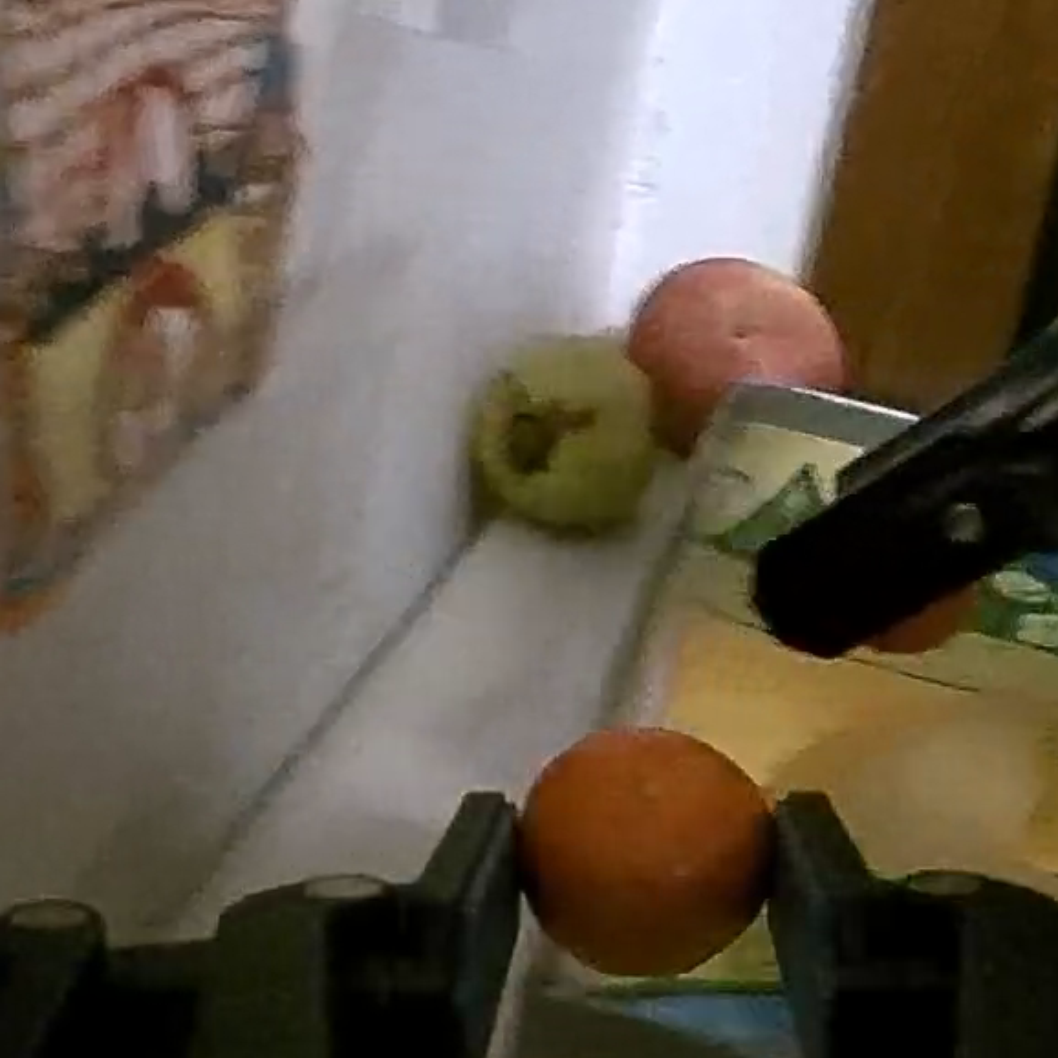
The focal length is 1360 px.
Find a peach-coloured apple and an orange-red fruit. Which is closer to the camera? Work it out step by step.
Peach-coloured apple: pixel (716, 326), depth: about 41.3 cm
Orange-red fruit: pixel (645, 846), depth: about 15.0 cm
Depths: 15.0 < 41.3
Closer to the camera: orange-red fruit
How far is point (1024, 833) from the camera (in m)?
0.285
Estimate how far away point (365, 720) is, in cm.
29.0
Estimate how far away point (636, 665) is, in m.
0.273
